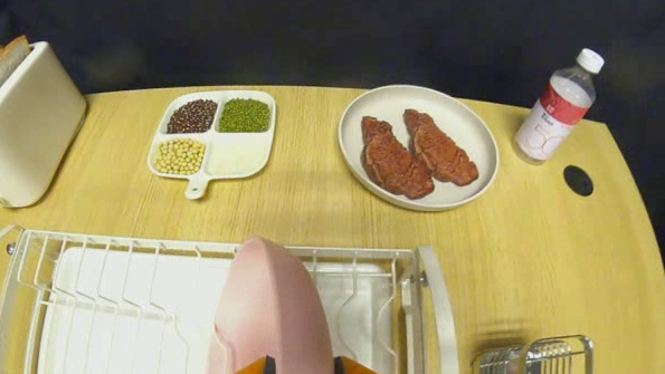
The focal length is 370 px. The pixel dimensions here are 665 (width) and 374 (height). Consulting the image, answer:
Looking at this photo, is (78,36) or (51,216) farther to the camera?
(78,36)

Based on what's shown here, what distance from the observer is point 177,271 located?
30.8cm

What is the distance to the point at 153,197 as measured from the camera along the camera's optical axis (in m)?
0.367

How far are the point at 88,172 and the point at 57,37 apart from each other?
1.220 ft

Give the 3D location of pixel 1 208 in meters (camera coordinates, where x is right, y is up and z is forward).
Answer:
(-0.436, -0.021, 0.338)

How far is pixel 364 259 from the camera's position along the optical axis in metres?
0.328

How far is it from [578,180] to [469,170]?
0.190 metres

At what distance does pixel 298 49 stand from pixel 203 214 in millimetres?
322

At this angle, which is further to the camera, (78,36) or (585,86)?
(78,36)

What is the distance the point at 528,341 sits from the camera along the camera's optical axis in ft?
0.984

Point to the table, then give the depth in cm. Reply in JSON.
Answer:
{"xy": [535, 265], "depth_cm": 35.1}

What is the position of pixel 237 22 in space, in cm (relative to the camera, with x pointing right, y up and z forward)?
(-13.2, 27.8, 47.3)

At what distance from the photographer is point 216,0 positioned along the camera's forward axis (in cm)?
43.6

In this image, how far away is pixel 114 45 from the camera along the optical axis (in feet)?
1.655

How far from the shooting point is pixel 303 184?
1.279 ft

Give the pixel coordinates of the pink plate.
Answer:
(273, 334)

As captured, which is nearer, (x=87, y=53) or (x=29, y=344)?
(x=29, y=344)

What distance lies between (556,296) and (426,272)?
216 millimetres

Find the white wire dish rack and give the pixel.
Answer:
[100, 322]

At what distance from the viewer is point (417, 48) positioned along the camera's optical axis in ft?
1.611
